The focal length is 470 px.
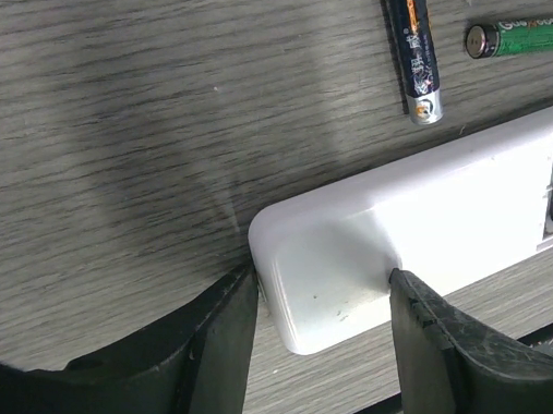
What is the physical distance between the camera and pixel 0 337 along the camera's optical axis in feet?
0.450

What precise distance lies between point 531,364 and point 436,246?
0.086 m

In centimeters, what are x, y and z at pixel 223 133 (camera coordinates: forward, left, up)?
(12.8, 1.4, 1.9)

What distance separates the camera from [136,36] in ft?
0.366

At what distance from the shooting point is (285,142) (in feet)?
0.442

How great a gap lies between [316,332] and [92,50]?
10.0 cm

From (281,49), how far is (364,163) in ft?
0.146

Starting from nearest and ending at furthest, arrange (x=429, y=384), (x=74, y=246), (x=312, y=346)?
(x=429, y=384) → (x=74, y=246) → (x=312, y=346)

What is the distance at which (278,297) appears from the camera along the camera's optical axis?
13.8cm

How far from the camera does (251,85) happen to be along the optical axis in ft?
0.409

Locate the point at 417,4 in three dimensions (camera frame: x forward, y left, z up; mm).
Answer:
(117, -36, 52)

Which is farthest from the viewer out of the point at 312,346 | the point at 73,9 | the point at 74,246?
the point at 312,346

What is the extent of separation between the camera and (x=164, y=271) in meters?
0.143

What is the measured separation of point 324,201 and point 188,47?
53 mm

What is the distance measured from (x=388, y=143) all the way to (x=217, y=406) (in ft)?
0.299

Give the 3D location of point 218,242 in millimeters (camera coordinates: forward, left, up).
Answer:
(144, 17, -11)

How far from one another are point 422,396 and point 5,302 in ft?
0.360

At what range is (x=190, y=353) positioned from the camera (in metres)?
0.082

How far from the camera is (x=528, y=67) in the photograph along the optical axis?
148mm

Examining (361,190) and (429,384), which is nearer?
(429,384)

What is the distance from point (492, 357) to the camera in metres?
0.070

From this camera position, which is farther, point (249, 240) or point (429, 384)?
point (249, 240)

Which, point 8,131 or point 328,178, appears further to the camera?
point 328,178
